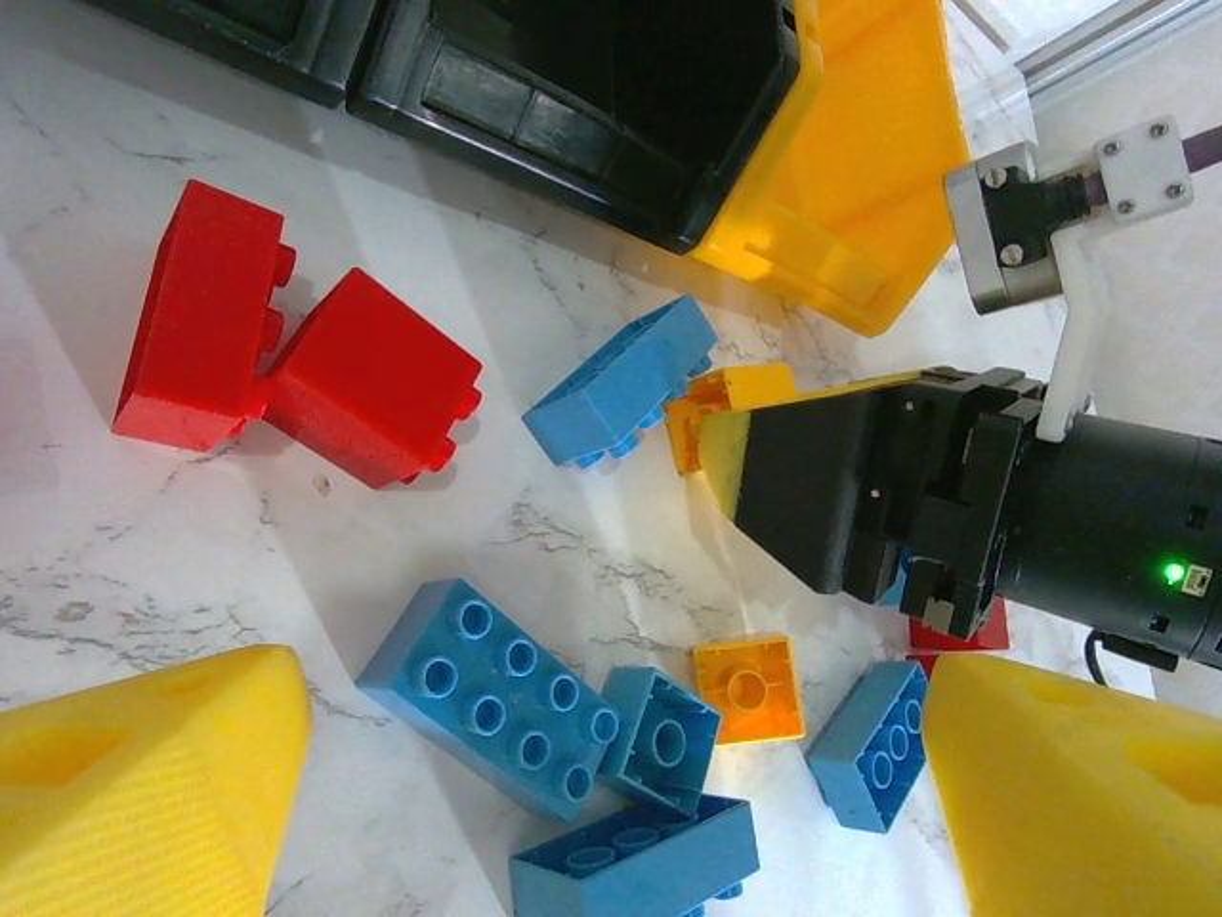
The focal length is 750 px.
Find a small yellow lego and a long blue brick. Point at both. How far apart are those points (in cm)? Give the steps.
Small yellow lego: pixel (745, 677), depth ~ 24.7 cm
Long blue brick: pixel (642, 860), depth ~ 18.6 cm
Offset in the image plane ~ 4.6 cm
Depth offset = 24.7 - 18.6 = 6.1 cm
Distance = sqrt(offset in the image plane**2 + depth offset**2) = sqrt(4.6**2 + 6.1**2) = 7.6 cm
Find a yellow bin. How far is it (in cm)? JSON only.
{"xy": [863, 86], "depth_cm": 34.5}
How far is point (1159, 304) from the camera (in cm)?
62.0
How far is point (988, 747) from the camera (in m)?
0.079
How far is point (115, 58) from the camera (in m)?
0.176
